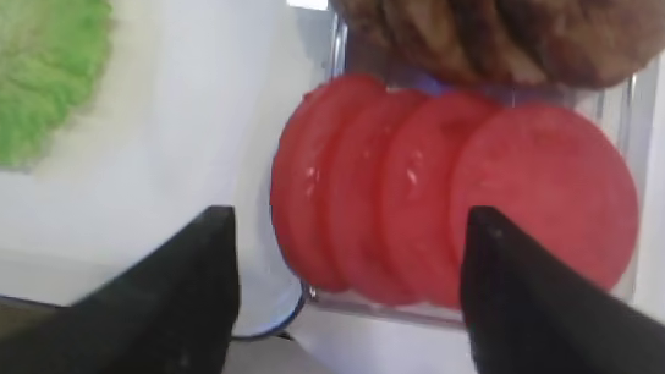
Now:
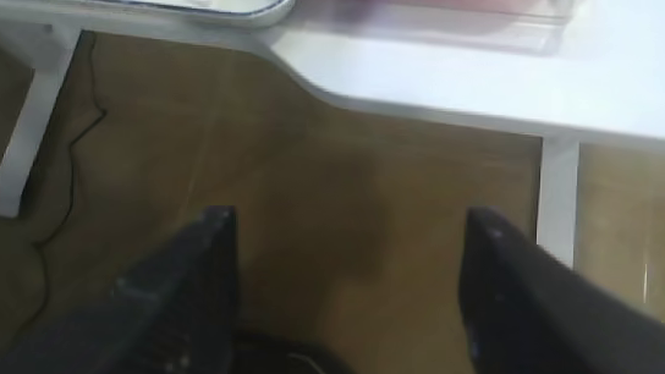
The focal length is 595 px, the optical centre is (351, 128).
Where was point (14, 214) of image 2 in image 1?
hidden
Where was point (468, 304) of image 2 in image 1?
on the gripper
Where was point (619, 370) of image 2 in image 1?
on the gripper
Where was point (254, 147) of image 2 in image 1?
hidden
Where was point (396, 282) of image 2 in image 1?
hidden
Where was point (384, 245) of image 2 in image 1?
hidden
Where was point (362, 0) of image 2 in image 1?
hidden
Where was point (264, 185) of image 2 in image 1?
hidden
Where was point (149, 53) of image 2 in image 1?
out of view
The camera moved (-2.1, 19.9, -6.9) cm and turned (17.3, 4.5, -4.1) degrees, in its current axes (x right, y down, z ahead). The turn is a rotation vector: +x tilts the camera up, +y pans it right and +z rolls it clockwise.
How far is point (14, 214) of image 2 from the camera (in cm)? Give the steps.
Same point in image 1: hidden, so can't triangulate
Estimated depth ~ 105.9 cm
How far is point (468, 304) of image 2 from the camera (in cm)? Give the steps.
Same point in image 1: it moves with the camera, so can't triangulate
Estimated depth ~ 11.4 cm
